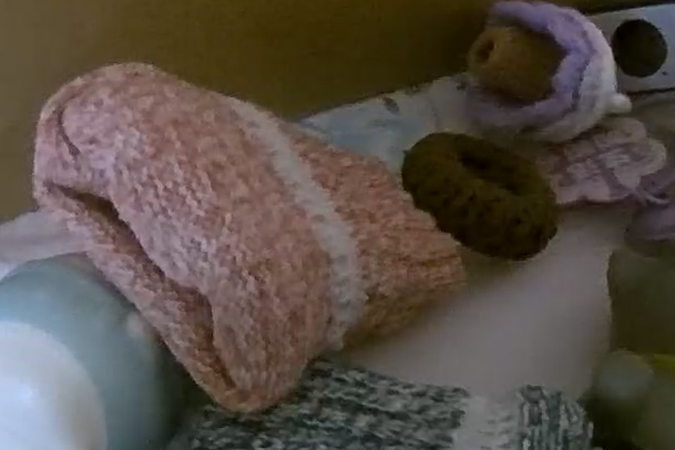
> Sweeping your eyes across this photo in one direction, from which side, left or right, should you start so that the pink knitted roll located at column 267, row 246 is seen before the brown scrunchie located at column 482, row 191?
left
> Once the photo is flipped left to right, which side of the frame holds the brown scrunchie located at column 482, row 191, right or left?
left
